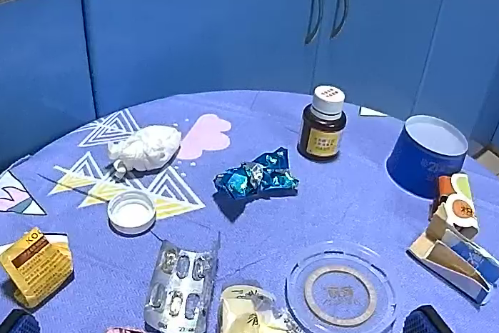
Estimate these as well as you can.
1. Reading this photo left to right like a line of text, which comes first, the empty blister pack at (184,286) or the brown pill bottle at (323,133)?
the empty blister pack
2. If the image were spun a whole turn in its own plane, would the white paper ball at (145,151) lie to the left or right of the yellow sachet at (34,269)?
right
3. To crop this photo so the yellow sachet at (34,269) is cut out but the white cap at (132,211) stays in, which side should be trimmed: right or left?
left
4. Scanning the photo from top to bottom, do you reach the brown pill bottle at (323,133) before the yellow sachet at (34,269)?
yes
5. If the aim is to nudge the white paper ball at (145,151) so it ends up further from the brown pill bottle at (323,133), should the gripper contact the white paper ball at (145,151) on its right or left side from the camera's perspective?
right
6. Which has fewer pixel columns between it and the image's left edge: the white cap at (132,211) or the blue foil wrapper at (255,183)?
the white cap
